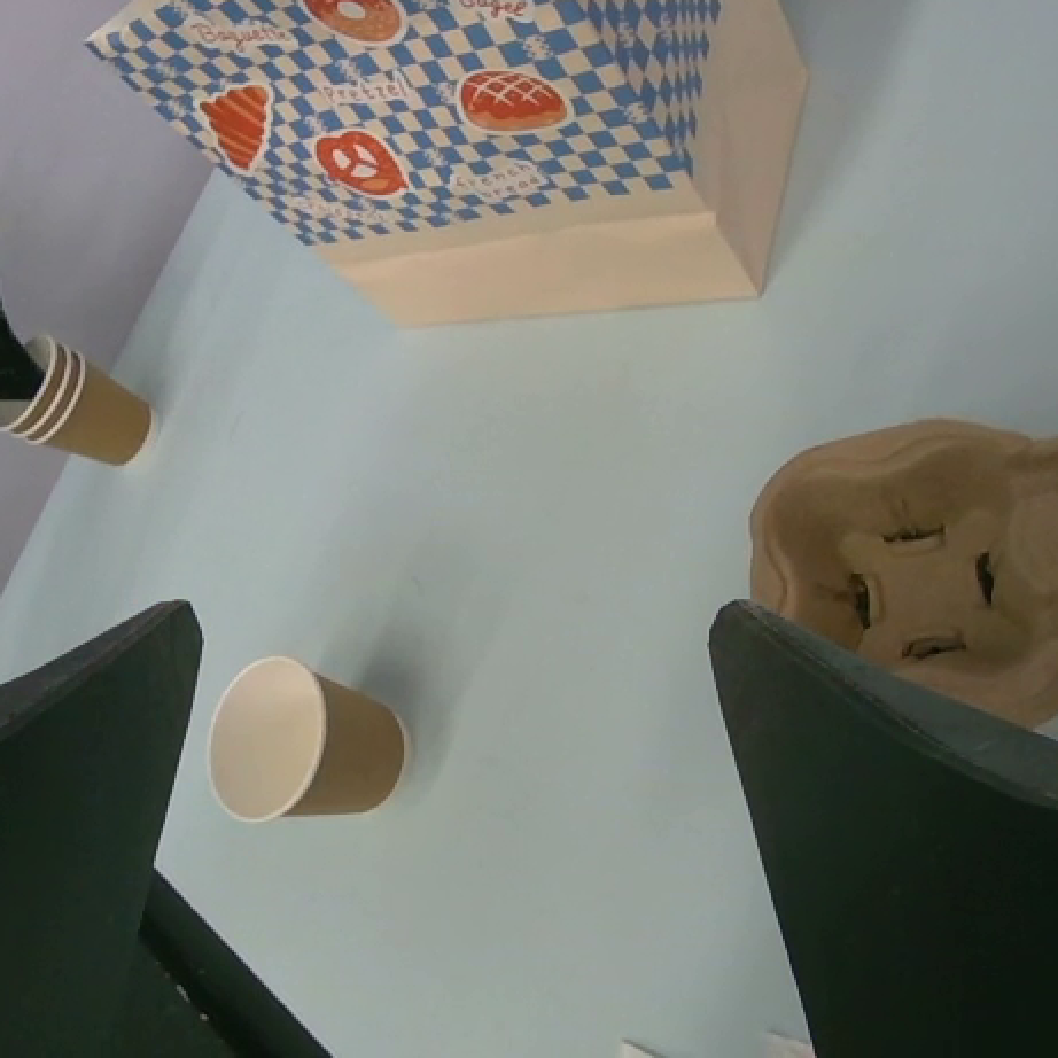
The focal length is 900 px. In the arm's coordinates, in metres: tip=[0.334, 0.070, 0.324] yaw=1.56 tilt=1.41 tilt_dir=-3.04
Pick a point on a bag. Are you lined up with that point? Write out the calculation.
Bag: at (492, 134)
Going straight down, the gripper lands at: (867, 837)
Gap right in the image: about -0.072 m
Gap up in the image: about 0.306 m
Image right, in the arm's axes = (cos(yaw), sin(yaw)) = (cos(1.56), sin(1.56)) = (0.011, 1.000)
Image up, in the arm's axes = (-sin(yaw), cos(yaw)) = (-1.000, 0.011)
Move = gap right * image right + gap up * image up = -0.072 * (0.011, 1.000) + 0.306 * (-1.000, 0.011) = (-0.307, -0.069) m
Target = tip + move = (0.334, 0.070) + (-0.307, -0.069) = (0.027, 0.001) m
Length of the move = sqrt((-0.307)^2 + (-0.069)^2) = 0.315 m
Lined up (within 0.02 m)? 0.315 >= 0.02, so no
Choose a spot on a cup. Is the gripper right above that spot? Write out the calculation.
Cup: at (274, 719)
Going straight down, the gripper lands at: (867, 837)
Gap right in the image: about -0.290 m
Gap up in the image: about 0.081 m
Image right, in the arm's axes = (cos(yaw), sin(yaw)) = (cos(1.56), sin(1.56)) = (0.011, 1.000)
Image up, in the arm's axes = (-sin(yaw), cos(yaw)) = (-1.000, 0.011)
Move = gap right * image right + gap up * image up = -0.290 * (0.011, 1.000) + 0.081 * (-1.000, 0.011) = (-0.084, -0.289) m
Target = tip + move = (0.334, 0.070) + (-0.084, -0.289) = (0.250, -0.219) m
Length of the move = sqrt((-0.084)^2 + (-0.289)^2) = 0.301 m
Lined up (within 0.02 m)? 0.301 >= 0.02, so no
